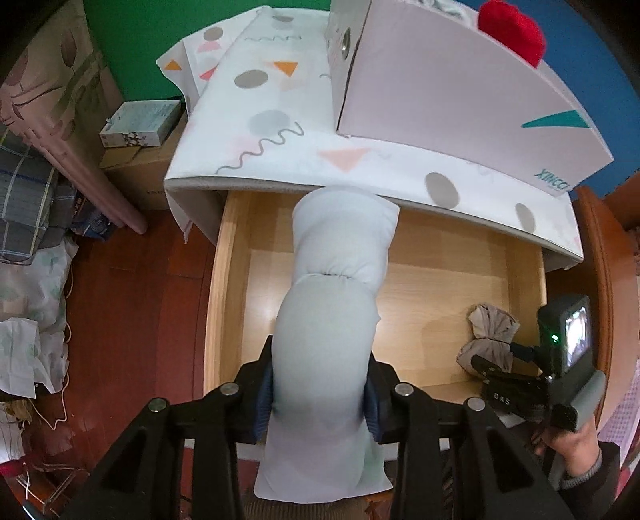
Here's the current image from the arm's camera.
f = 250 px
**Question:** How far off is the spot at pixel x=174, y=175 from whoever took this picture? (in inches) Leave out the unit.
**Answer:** 5.8

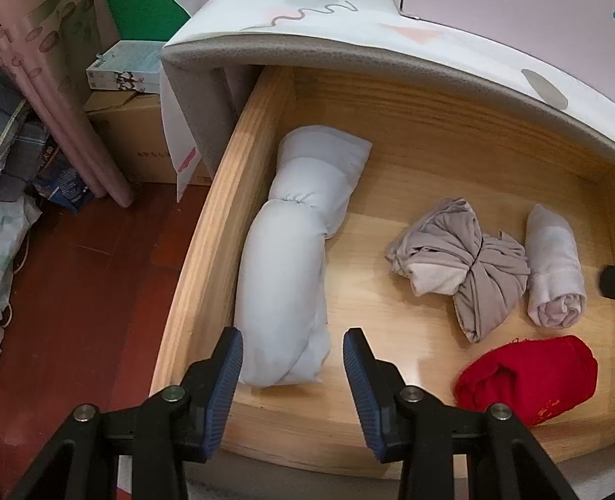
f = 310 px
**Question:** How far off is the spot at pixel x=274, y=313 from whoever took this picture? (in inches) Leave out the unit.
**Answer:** 6.5

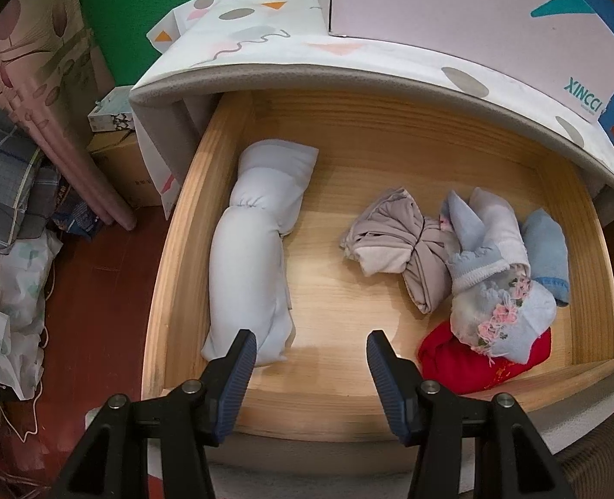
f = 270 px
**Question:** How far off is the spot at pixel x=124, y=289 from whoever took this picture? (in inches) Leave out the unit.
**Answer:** 20.9

